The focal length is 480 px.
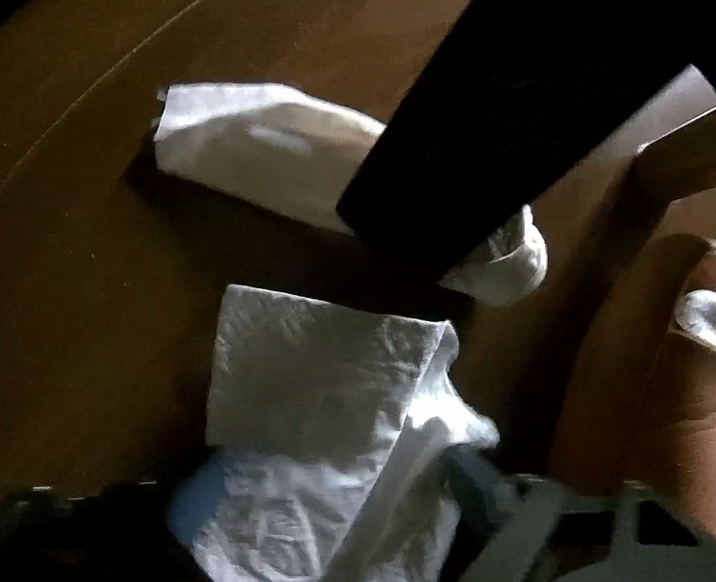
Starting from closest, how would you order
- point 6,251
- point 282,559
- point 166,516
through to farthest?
point 166,516 < point 282,559 < point 6,251

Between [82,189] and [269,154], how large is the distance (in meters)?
0.074

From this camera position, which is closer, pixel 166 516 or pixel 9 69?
pixel 166 516

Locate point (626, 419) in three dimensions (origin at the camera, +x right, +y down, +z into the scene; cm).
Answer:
(9.5, 4.3, 14.6)

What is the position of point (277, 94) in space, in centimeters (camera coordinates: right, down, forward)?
(-2.6, -6.7, 15.3)

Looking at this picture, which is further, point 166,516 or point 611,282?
point 611,282

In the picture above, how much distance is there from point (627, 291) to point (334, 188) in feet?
0.391

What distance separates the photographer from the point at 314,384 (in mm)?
134

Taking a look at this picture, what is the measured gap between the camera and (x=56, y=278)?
0.151m

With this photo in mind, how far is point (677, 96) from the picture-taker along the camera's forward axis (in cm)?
22.9

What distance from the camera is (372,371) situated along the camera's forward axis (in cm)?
13.3

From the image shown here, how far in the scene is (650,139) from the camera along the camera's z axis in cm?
21.8

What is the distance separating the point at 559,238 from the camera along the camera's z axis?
7.75 inches

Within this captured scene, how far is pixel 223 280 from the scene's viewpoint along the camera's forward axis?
0.539ft

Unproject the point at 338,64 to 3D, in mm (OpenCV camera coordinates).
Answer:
(-7, -92, 181)

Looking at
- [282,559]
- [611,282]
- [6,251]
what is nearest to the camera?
[282,559]

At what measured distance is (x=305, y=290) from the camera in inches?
6.70

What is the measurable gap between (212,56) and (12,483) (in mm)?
184

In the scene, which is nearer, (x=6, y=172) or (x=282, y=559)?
(x=282, y=559)

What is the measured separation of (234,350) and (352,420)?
4.0 centimetres

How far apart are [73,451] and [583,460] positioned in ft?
0.606

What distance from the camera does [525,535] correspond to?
74 millimetres

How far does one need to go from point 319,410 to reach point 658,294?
0.133 metres
